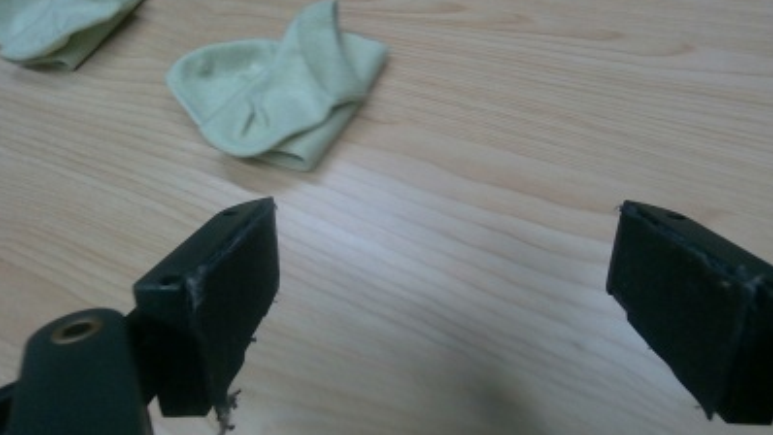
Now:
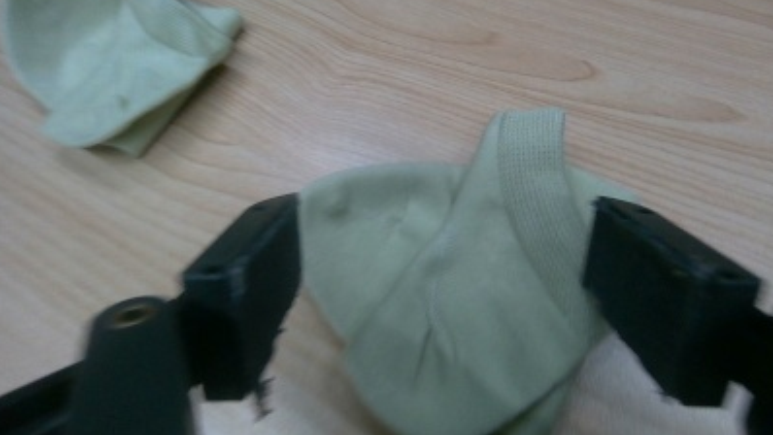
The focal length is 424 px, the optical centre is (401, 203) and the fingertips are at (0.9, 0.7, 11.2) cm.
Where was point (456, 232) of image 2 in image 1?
[274, 68]
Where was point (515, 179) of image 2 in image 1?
[306, 35]
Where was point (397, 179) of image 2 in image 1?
[241, 48]
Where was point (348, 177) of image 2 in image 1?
[209, 48]
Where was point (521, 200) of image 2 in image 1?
[309, 46]
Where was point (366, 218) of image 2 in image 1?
[224, 77]
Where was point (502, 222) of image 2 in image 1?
[300, 60]
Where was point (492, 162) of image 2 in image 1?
[294, 30]
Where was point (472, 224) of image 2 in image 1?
[283, 63]
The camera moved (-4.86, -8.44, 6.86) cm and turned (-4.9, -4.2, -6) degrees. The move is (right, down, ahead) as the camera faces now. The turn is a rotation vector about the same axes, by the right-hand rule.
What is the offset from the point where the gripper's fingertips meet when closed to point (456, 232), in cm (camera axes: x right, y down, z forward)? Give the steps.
In image 1: (274, 68)
Lens distortion: small
With the camera's turn undone = (274, 68) rotated by (4.9, 4.2, 6) degrees = (320, 18)
Shift in y = 18 - 232 = -214 px
Pixels from centre = 18 - 203 = -185 px
Depth = (focal length · move down - pixels from centre · move ahead) / shift = (424 · (-8.44) - (-185) · 6.86) / (-214) = (-3578.56 - (-1269.1)) / (-214) = -2309.46 / (-214) = 10.8 cm
Right of the camera = (x - centre x) · depth / focal length = (456 - 401) · 10.8 / 424 = 1.4 cm
Down from the camera = (y - centre y) · depth / focal length = (232 - 203) · 10.8 / 424 = 0.7 cm
From the fingertips = (right, down, depth) - fingertips = (1.4, 0.7, 10.8) - (0.9, 0.7, 11.2) = (0.5, 0.0, -0.4) cm
Between the fingers? yes
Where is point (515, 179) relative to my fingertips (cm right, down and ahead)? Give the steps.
In image 1: (306, 35)
Lens distortion: small
With the camera's turn undone = (306, 35) rotated by (4.9, 4.2, 6) degrees = (355, -14)
Shift in y = -14 - 179 = -193 px
Pixels from centre = -14 - 203 = -217 px
Depth = (focal length · move down - pixels from centre · move ahead) / shift = (424 · (-8.44) - (-217) · 6.86) / (-193) = (-3578.56 - (-1488.62)) / (-193) = -2089.94 / (-193) = 10.8 cm
Right of the camera = (x - centre x) · depth / focal length = (515 - 401) · 10.8 / 424 = 2.9 cm
Down from the camera = (y - centre y) · depth / focal length = (179 - 203) · 10.8 / 424 = -0.6 cm
From the fingertips = (right, down, depth) - fingertips = (2.9, -0.6, 10.8) - (0.9, 0.7, 11.2) = (2.0, -1.3, -0.4) cm
Between the fingers? maybe
